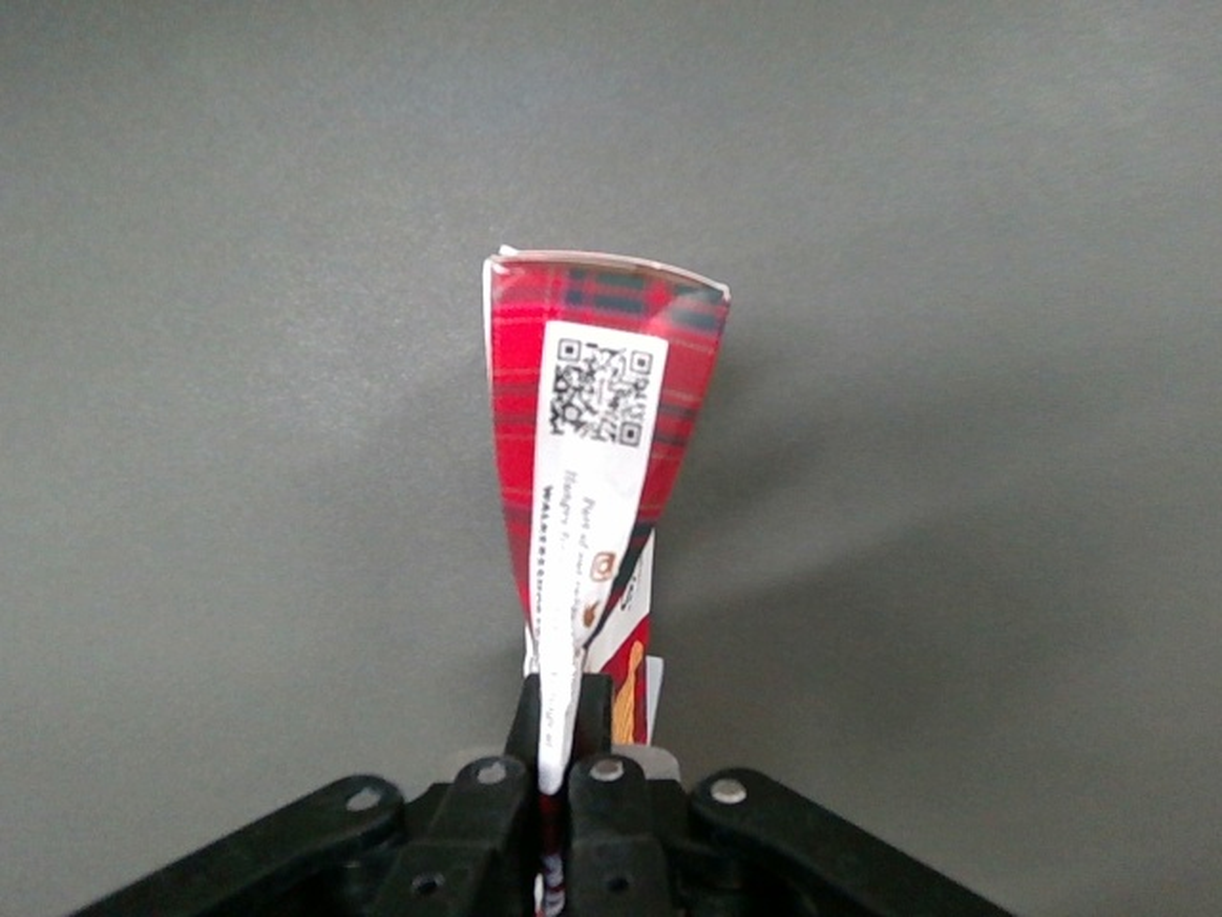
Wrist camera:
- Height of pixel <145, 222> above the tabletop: 0 mm
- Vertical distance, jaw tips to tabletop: 68 mm
